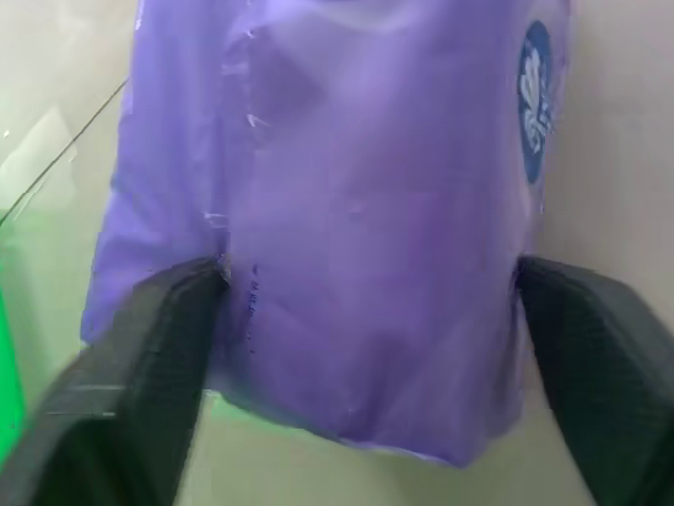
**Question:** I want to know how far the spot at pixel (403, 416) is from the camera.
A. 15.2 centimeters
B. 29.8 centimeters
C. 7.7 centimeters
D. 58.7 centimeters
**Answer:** C.

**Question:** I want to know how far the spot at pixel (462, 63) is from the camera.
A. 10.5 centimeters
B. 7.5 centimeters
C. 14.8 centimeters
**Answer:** B.

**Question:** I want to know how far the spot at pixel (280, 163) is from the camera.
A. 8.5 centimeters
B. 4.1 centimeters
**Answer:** A.

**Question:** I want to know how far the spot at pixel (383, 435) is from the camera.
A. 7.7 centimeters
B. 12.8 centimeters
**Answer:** A.

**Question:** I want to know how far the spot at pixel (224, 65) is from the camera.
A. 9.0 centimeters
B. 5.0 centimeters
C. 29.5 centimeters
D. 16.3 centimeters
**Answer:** A.

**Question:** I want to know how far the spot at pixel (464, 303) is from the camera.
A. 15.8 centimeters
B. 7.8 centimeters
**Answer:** B.

